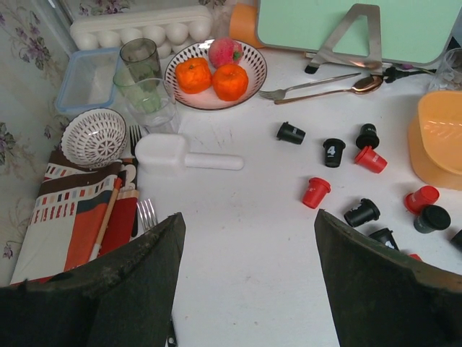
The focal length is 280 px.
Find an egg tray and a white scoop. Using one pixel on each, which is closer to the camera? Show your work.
Egg tray: at (174, 28), depth ≈ 57.3 cm
White scoop: at (162, 155), depth ≈ 46.6 cm
Depths: 46.6 < 57.3
Closer: white scoop
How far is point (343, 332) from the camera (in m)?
0.107
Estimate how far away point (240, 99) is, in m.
0.548
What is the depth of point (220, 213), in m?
0.452
